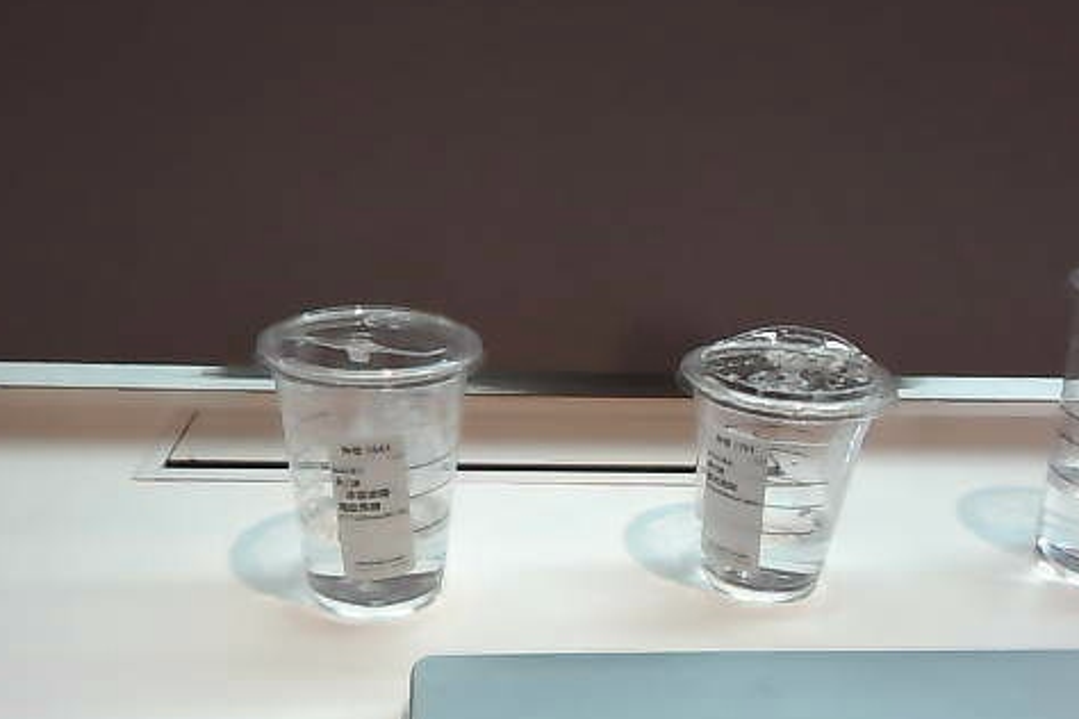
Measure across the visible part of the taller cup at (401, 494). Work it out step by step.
True size ≈ 13.9 cm
Opposite edges: (360, 307), (425, 603)
Size in pixels = sqrt((425 - 360)^2 + (603 - 307)^2) = 303 px
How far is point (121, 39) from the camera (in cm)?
63.5
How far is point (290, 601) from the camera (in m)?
0.485
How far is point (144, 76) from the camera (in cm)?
64.5
